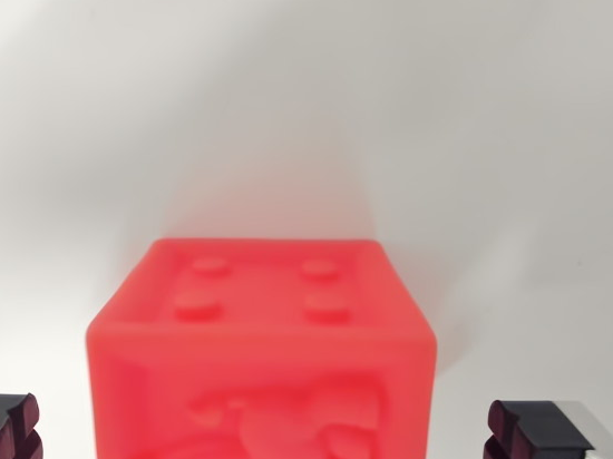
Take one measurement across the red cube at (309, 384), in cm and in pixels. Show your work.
Real size: about 5.3 cm
Edges: (93, 384), (431, 384)
Size in pixels = 431 - 93 = 338 px
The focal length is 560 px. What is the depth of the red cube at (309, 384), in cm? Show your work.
Distance = focal length * real size / size in pixels = 560 * 5.3 / 338 = 8.8 cm
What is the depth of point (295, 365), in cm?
9.0
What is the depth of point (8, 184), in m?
0.129
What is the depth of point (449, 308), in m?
0.138
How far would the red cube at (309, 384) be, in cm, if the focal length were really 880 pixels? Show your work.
Distance = focal length * real size / size in pixels = 880 * 5.3 / 338 = 13.8 cm
